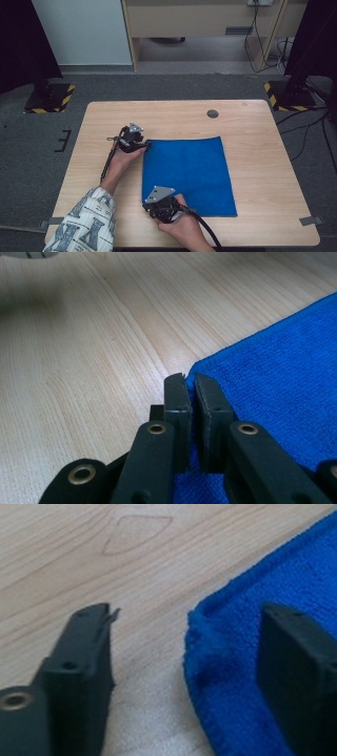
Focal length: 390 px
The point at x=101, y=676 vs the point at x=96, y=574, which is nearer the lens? The point at x=101, y=676.
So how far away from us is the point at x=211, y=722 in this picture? 0.106 m.
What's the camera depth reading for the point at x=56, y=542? 0.143 m.
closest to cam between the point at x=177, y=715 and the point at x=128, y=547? The point at x=177, y=715.
